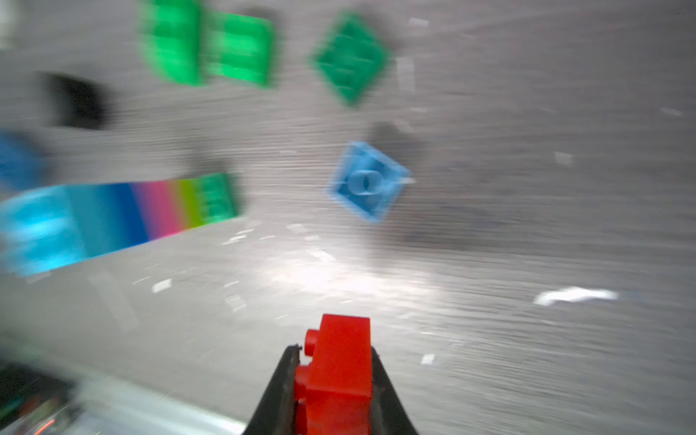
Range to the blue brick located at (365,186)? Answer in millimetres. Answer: ~139 millimetres.
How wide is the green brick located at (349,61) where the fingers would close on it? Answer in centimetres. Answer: ~3.4 centimetres.
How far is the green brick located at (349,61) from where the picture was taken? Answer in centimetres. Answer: ~13.0 centimetres.
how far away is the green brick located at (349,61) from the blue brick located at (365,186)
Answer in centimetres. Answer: ~6.3 centimetres.
